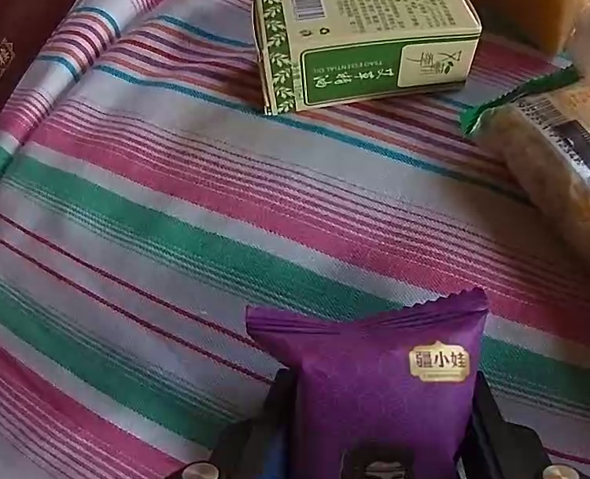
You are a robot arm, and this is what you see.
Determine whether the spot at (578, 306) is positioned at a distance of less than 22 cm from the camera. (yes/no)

yes

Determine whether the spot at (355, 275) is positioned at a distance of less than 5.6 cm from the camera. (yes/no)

no

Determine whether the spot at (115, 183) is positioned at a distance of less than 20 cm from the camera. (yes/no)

yes

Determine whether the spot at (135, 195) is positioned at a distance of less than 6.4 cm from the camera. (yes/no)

no

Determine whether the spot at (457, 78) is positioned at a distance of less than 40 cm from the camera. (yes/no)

yes

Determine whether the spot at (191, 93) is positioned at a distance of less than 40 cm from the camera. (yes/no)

yes

